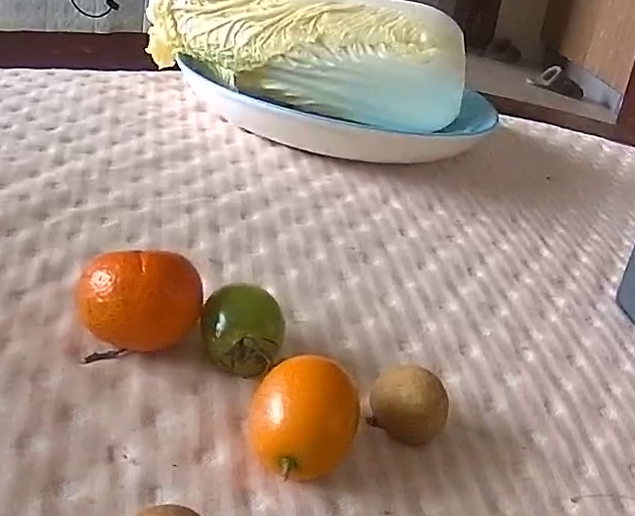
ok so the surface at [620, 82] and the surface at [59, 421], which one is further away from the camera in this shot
My answer is the surface at [620, 82].
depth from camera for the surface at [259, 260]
29.5cm.
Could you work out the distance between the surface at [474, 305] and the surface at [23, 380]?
~18.2cm
